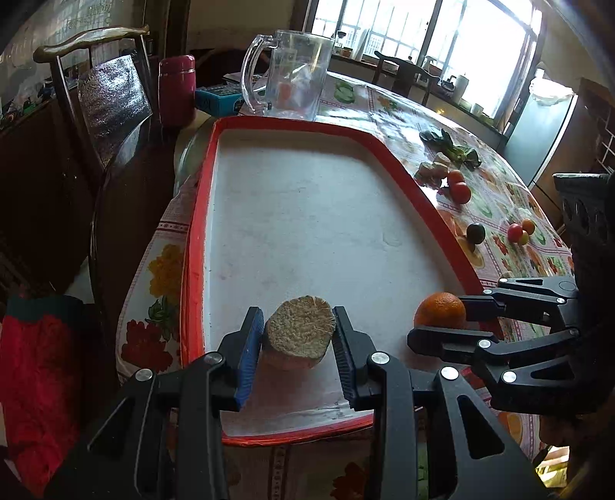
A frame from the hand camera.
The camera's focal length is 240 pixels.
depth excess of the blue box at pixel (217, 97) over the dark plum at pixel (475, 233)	6.7cm.
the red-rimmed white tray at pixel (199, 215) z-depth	14.4cm.
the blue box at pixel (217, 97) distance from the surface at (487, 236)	43.9cm.
